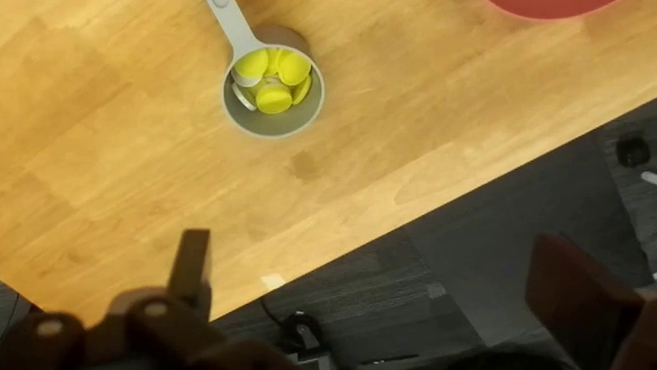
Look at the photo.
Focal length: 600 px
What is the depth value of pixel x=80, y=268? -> From where the picture was taken, pixel x=80, y=268 is about 66.0 centimetres away.
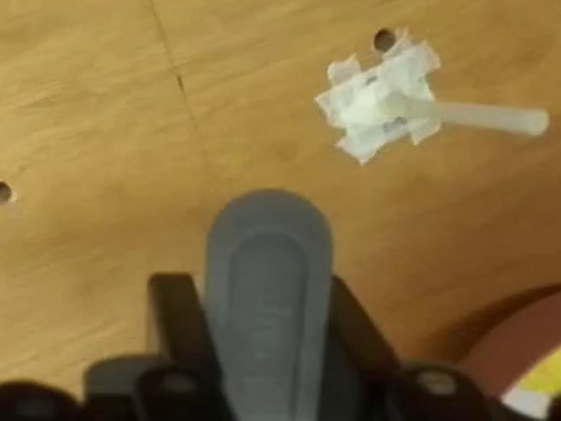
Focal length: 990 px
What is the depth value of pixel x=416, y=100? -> From where the picture was taken, pixel x=416, y=100 is about 40.9 centimetres away.
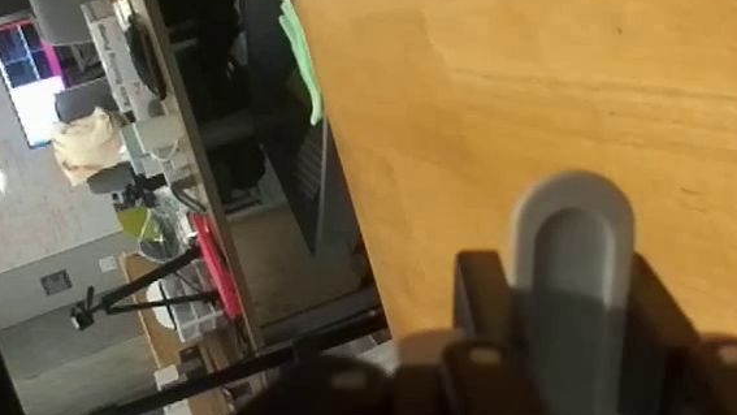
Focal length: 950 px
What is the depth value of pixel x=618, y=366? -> From where the picture was taken, pixel x=618, y=366 is about 15.3 centimetres away.
